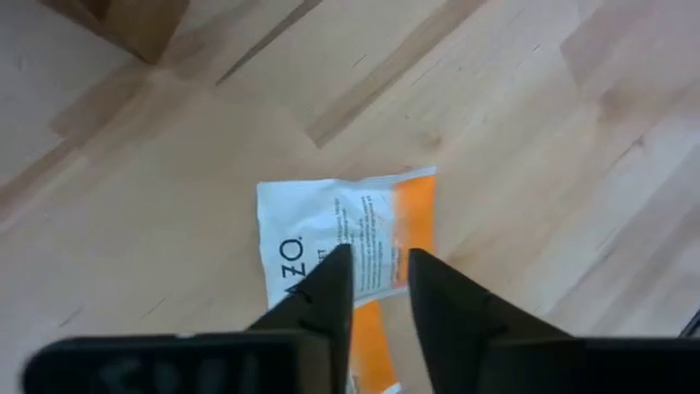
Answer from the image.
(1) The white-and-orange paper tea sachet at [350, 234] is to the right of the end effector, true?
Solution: nope
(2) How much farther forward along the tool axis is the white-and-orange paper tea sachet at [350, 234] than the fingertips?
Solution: roughly 5.0cm
